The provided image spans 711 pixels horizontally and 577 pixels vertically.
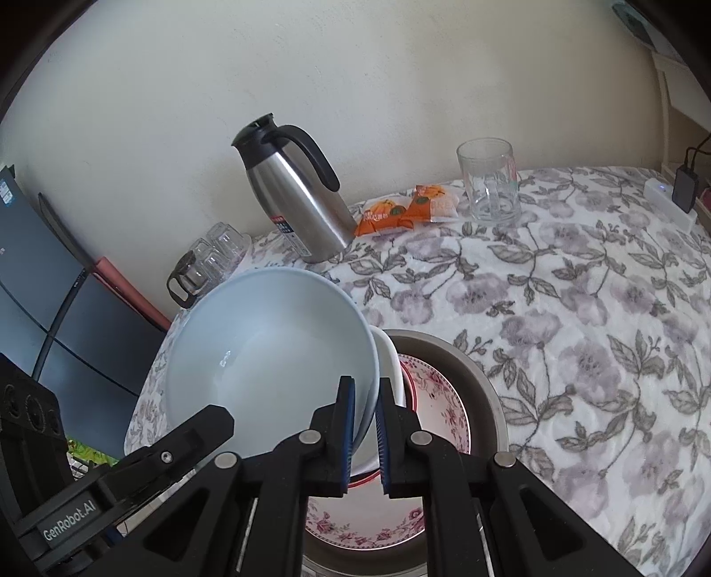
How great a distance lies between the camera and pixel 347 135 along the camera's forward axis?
465 mm

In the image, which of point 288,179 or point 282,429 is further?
point 288,179

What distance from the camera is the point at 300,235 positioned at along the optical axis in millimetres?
447

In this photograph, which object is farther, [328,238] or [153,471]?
[328,238]

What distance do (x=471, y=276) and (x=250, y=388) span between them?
0.938 feet

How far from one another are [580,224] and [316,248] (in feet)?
1.43

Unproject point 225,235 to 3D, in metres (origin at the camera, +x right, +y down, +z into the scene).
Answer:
(-0.348, -0.198, 0.624)

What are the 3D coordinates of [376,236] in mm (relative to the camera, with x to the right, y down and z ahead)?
(27, -132, 462)

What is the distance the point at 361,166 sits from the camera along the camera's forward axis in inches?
20.46

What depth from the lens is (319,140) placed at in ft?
1.58

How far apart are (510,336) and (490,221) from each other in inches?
7.50

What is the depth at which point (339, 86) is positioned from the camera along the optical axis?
0.38 meters

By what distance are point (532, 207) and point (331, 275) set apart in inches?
13.62

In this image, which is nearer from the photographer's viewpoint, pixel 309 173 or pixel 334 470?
pixel 334 470

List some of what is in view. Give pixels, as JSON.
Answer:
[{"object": "dark cabinet", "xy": [53, 301]}, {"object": "clear glass mug", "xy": [489, 181]}]

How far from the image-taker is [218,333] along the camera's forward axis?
14.8 centimetres

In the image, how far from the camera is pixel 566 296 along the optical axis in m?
0.24

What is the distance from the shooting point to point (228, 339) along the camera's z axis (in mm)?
152
